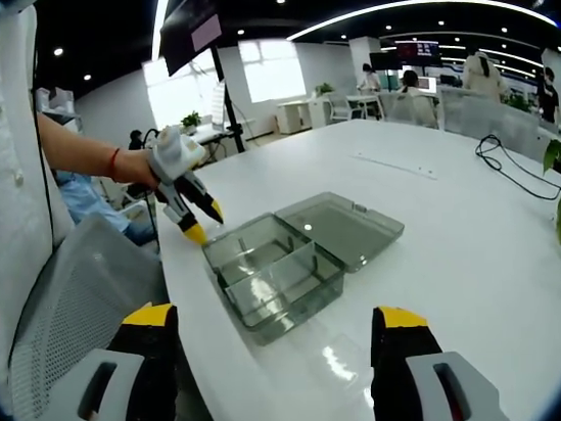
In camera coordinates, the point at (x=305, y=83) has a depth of 5.159 m.
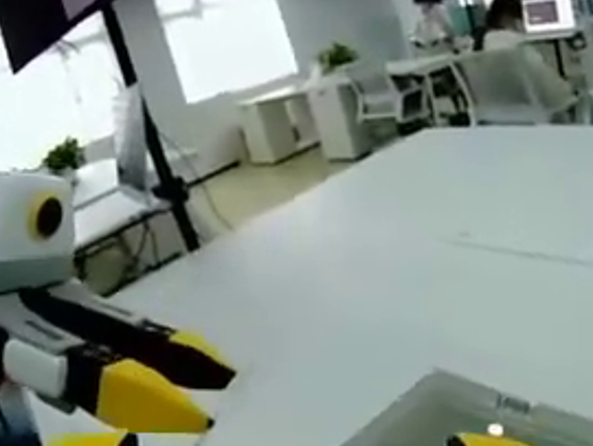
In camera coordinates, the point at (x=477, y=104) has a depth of 2.110 m.
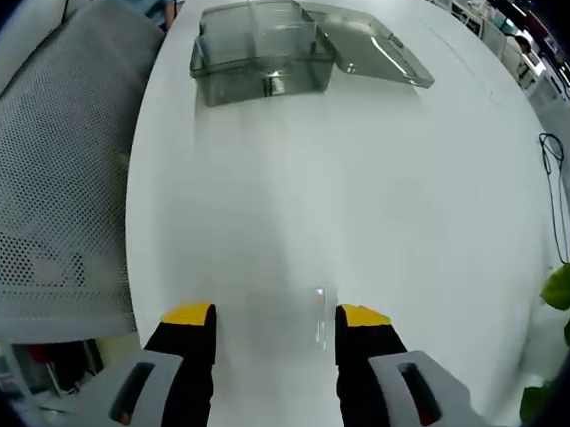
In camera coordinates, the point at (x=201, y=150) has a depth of 0.150 m.
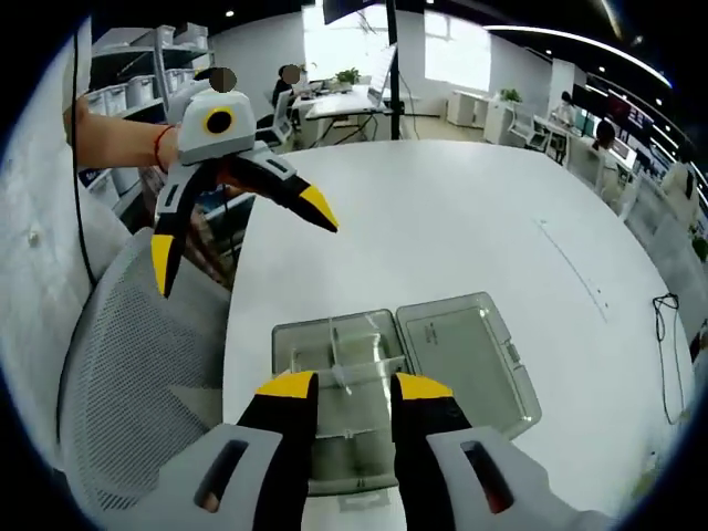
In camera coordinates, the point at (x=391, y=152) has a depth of 0.594 m.
